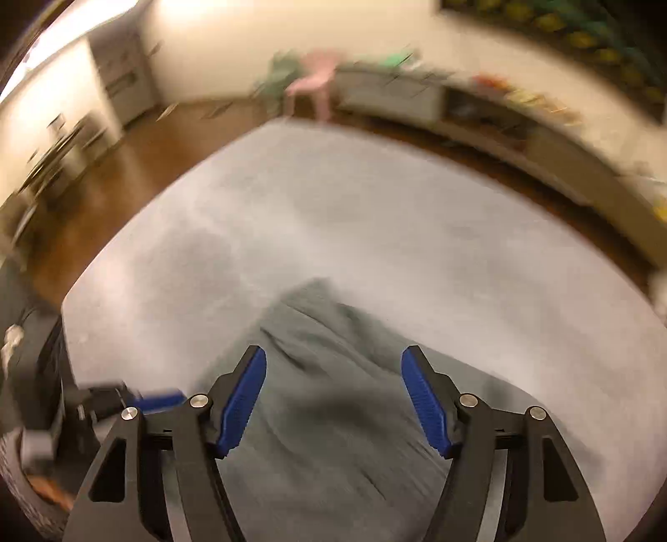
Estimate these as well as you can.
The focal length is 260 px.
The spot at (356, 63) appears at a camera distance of 91.4 centimeters.
